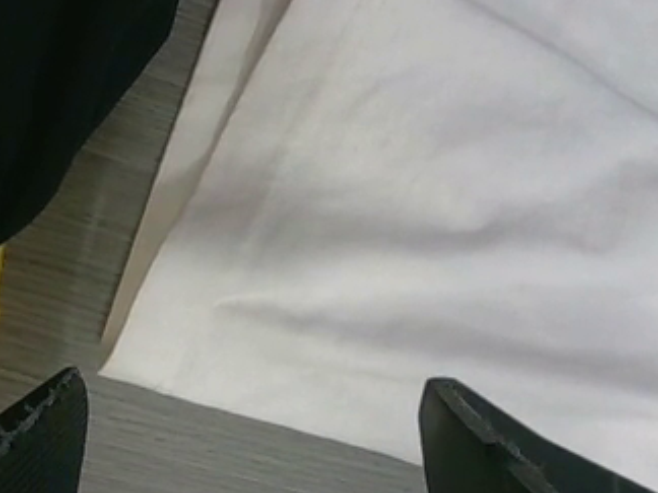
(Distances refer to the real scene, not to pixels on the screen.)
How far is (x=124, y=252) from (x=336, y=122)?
0.082 metres

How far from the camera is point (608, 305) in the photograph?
1.007 ft

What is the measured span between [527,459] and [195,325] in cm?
18.7

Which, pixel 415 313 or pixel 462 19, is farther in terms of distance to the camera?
pixel 415 313

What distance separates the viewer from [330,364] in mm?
288

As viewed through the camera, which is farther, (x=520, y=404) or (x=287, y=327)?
(x=520, y=404)

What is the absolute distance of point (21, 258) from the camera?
256mm

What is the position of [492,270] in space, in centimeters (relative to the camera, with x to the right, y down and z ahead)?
(5.9, 0.9, 29.3)

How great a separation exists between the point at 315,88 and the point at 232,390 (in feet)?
0.358

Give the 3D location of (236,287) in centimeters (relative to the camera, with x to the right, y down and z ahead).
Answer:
(-3.2, 1.4, 27.3)

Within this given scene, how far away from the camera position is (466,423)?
117 mm

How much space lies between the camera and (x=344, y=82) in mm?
265

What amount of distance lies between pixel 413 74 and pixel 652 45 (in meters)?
0.086

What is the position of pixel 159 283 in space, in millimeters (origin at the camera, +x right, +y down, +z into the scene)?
(-58, 13, 267)

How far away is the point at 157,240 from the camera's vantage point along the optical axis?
10.41 inches

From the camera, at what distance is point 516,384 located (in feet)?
1.007

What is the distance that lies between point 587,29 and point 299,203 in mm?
114

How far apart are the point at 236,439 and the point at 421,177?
11.5 centimetres

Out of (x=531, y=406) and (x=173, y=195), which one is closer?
(x=173, y=195)

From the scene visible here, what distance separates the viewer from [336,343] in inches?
11.29

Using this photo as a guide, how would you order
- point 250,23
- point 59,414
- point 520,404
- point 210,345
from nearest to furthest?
point 59,414, point 250,23, point 210,345, point 520,404

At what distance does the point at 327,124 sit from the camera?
0.267m

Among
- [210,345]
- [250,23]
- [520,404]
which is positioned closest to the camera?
[250,23]
